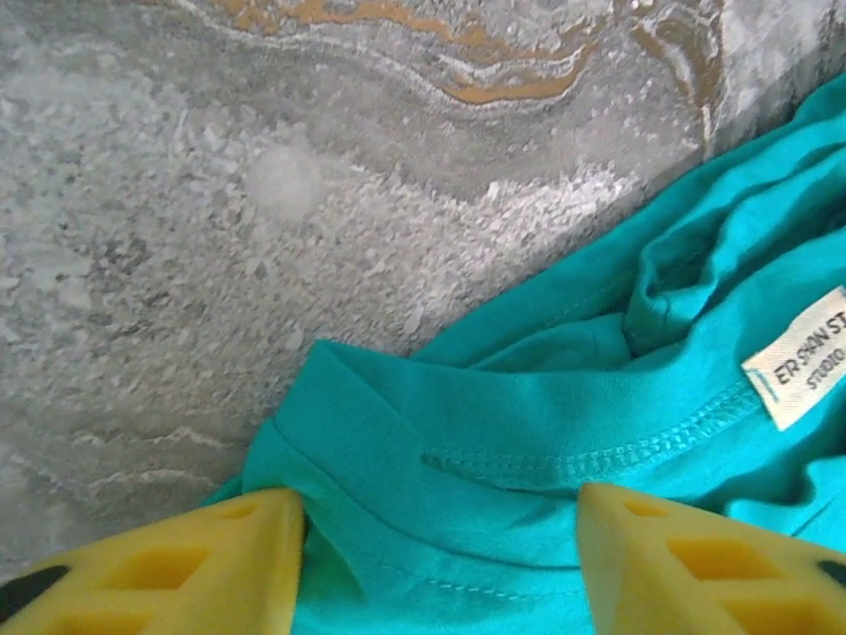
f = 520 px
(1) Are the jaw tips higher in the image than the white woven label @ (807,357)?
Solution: no
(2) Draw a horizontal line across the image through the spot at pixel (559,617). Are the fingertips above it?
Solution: yes
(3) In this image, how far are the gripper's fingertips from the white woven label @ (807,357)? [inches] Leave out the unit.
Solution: 3.5
